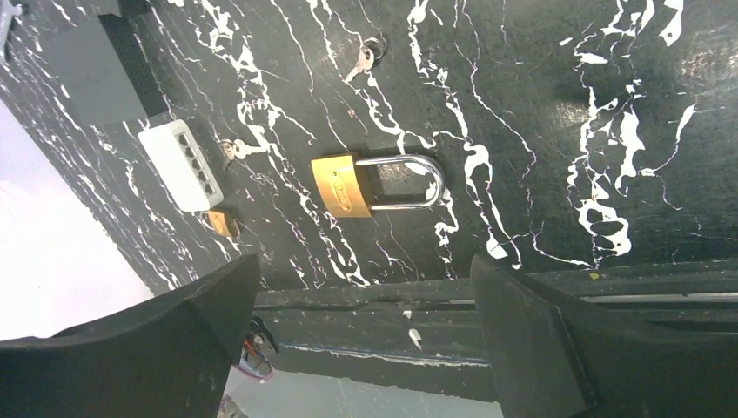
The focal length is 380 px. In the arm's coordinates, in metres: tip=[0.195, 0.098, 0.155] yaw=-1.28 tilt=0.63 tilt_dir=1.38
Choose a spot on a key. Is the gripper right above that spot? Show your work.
Key: at (365, 63)
Going straight down, the gripper lands at: (472, 135)
Offset right in the image ≈ -0.083 m
Offset up in the image ≈ 0.037 m
Image right, in the arm's axes = (cos(yaw), sin(yaw)) = (cos(-1.28), sin(-1.28)) = (0.287, -0.958)
Image up, in the arm's axes = (-sin(yaw), cos(yaw)) = (0.958, 0.287)
Move = offset right × image right + offset up × image up = -0.083 × (0.287, -0.958) + 0.037 × (0.958, 0.287) = (0.012, 0.090) m
New position = tip + move = (0.195, 0.098) + (0.012, 0.090) = (0.207, 0.188) m
Distance to move = √(0.012² + 0.090²) = 0.091 m
Lined up (within 0.02 m)? 0.091 ≥ 0.02, so no
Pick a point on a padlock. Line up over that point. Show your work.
Padlock: at (342, 178)
Going straight down, the gripper lands at: (472, 135)
Offset right in the image ≈ -0.096 m
Offset up in the image ≈ -0.054 m
Image right, in the arm's axes = (cos(yaw), sin(yaw)) = (cos(-1.28), sin(-1.28)) = (0.287, -0.958)
Image up, in the arm's axes = (-sin(yaw), cos(yaw)) = (0.958, 0.287)
Move = offset right × image right + offset up × image up = -0.096 × (0.287, -0.958) + (-0.054) × (0.958, 0.287) = (-0.079, 0.076) m
New position = tip + move = (0.195, 0.098) + (-0.079, 0.076) = (0.116, 0.174) m
Distance to move = √((-0.079)² + 0.076²) = 0.110 m
Lined up already (within 0.02 m)? 0.110 ≥ 0.02, so no
